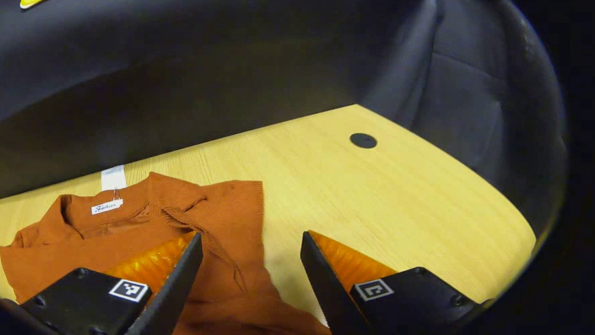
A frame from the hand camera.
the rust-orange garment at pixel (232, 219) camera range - 23.3 cm
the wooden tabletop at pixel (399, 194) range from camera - 27.8 cm
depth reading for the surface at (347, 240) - 21.9 cm
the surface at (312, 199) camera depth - 26.4 cm
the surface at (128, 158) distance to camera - 26.0 cm
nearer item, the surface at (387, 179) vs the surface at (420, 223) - the surface at (420, 223)
